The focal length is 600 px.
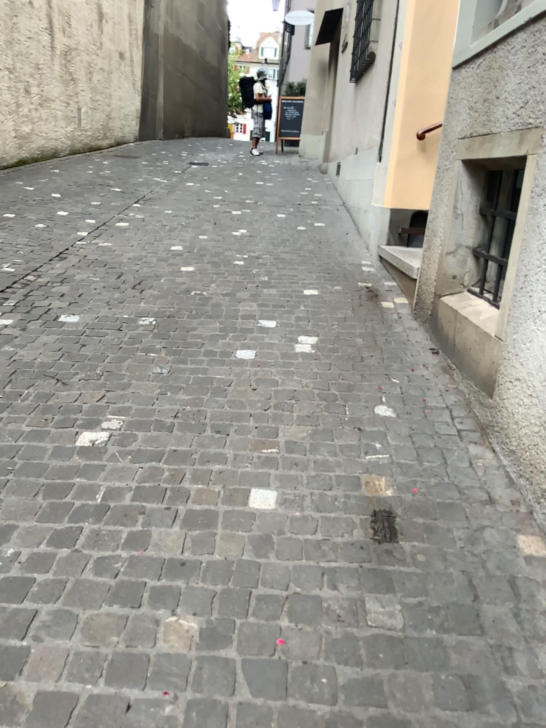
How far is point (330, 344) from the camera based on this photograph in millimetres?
3238

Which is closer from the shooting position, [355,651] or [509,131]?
[355,651]

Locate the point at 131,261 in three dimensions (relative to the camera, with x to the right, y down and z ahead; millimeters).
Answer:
(-1085, -726, 4621)

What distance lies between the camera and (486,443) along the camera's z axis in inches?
92.0

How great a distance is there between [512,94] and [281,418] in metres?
1.59

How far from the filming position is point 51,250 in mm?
4910

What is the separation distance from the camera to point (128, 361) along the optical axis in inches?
116

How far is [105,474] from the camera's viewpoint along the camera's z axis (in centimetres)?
208

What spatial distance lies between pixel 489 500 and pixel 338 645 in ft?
2.70

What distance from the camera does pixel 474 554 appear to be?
1.77 m

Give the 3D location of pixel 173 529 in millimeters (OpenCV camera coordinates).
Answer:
(-299, 525, 1825)

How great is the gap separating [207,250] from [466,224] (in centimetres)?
247

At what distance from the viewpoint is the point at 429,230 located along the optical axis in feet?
11.3

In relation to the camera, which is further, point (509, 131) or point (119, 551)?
point (509, 131)

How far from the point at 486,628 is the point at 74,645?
3.34 feet

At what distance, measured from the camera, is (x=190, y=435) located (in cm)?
234

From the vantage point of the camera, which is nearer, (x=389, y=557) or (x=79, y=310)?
(x=389, y=557)

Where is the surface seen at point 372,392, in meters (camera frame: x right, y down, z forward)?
(0.46, 0.17, 2.73)

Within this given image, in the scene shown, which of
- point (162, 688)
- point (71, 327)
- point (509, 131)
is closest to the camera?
point (162, 688)

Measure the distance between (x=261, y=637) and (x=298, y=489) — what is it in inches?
24.7

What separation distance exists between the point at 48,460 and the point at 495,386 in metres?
1.69

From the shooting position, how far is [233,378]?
2.82 m

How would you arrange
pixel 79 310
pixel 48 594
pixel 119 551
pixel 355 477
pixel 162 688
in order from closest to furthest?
pixel 162 688
pixel 48 594
pixel 119 551
pixel 355 477
pixel 79 310
